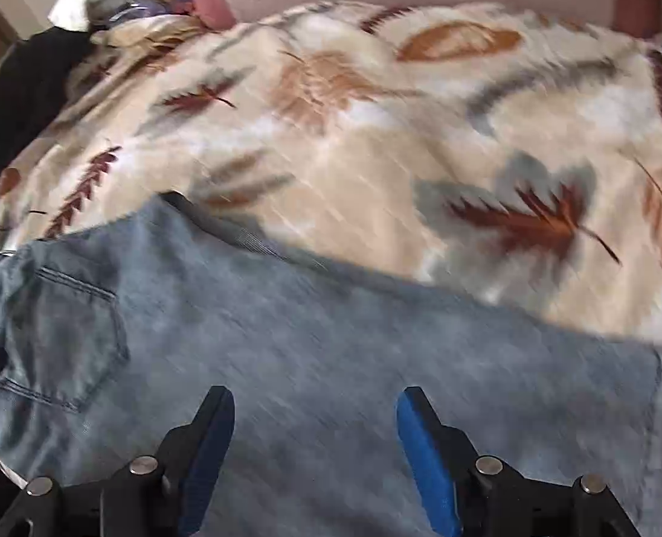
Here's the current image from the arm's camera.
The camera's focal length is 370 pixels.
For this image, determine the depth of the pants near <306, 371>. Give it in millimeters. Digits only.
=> 200
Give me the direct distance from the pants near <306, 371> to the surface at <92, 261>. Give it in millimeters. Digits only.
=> 208
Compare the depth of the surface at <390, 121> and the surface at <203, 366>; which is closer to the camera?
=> surface at <203, 366>
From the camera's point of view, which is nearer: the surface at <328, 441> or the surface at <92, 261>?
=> surface at <328, 441>
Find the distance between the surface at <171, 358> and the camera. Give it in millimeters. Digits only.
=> 210
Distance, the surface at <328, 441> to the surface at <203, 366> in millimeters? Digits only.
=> 85
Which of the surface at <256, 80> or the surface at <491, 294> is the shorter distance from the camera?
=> surface at <491, 294>
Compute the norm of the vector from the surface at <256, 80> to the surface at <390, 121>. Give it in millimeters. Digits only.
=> 203
